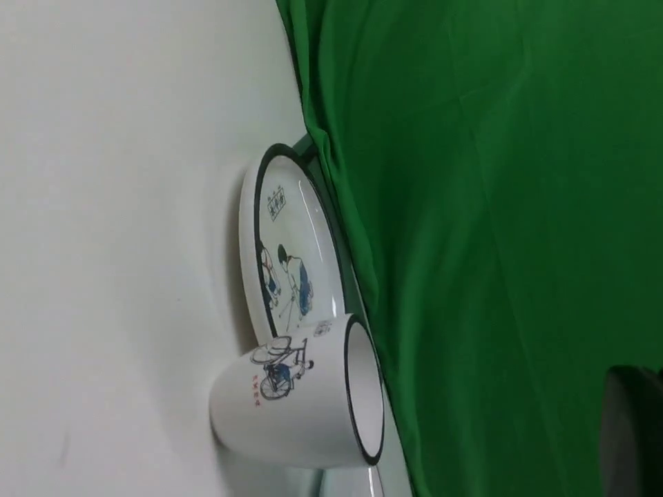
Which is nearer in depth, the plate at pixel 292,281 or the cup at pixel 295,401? The cup, it seems.
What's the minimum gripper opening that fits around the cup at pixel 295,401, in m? Just about 0.064 m.
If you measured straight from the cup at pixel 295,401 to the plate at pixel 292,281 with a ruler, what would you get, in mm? Around 208 mm, point to point.
